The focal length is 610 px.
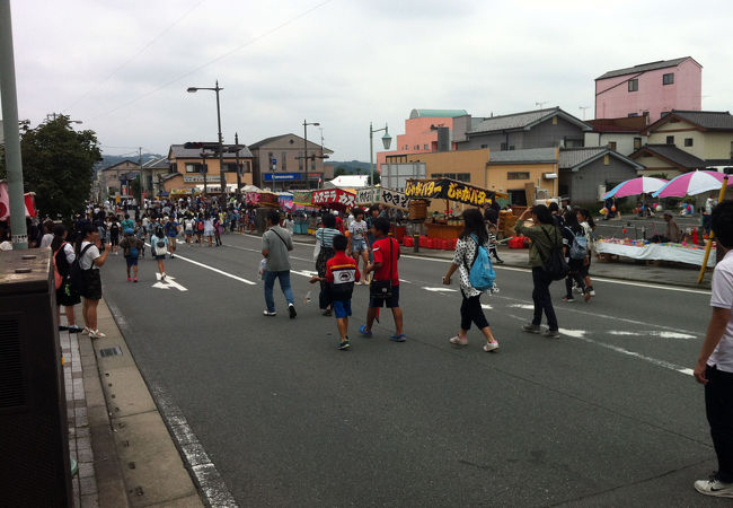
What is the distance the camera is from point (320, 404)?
6098 millimetres

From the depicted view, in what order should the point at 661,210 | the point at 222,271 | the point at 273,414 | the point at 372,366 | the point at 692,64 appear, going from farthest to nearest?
1. the point at 692,64
2. the point at 661,210
3. the point at 222,271
4. the point at 372,366
5. the point at 273,414

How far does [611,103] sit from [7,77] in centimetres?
6501

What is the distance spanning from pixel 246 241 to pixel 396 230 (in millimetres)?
14372

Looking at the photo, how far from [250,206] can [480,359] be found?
120ft

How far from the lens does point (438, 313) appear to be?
421 inches

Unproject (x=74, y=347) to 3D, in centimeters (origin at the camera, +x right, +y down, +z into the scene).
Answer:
(-421, 134, 880)

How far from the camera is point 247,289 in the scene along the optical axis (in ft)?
47.5

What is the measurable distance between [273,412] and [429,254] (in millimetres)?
16954

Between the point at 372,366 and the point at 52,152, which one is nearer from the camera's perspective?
the point at 372,366

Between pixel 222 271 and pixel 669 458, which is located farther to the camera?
pixel 222 271

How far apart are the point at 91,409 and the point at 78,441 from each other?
3.07 feet

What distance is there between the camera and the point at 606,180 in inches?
1647

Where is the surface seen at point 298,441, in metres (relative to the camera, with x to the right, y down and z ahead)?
(-0.58, 1.60, 5.18)

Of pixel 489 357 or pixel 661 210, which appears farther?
pixel 661 210

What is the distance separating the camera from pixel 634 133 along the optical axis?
51094 mm

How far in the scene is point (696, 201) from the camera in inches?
1583

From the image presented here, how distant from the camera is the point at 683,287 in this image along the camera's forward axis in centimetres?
1326

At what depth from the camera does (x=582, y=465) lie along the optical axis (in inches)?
180

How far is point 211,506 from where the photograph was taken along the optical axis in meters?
4.19

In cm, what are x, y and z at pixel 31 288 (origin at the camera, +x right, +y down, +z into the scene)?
(-181, 19, 329)

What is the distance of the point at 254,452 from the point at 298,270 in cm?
1354

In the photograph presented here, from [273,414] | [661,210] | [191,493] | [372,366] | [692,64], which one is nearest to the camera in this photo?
[191,493]
